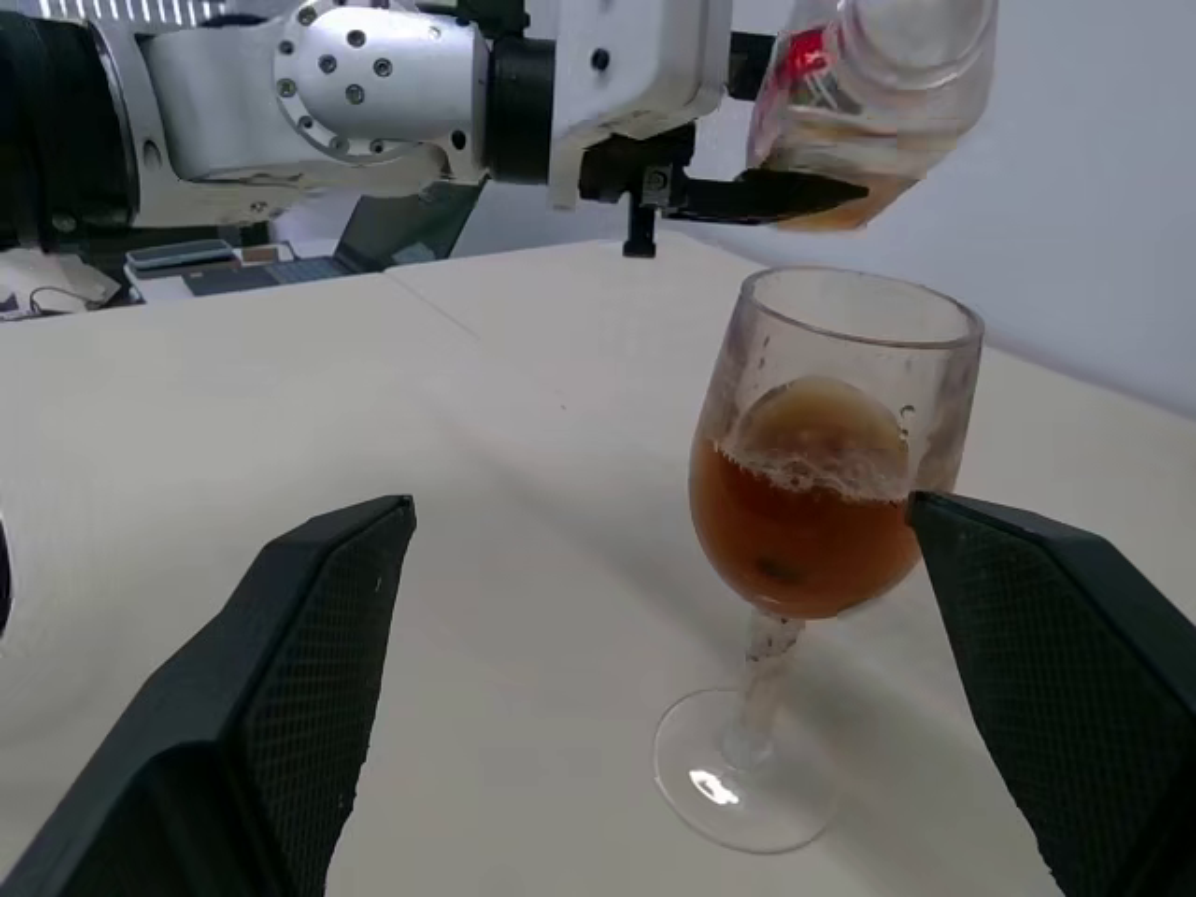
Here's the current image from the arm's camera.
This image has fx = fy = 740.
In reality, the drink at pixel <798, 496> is 5.9 centimetres wide.
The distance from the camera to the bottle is 19.1 centimetres.
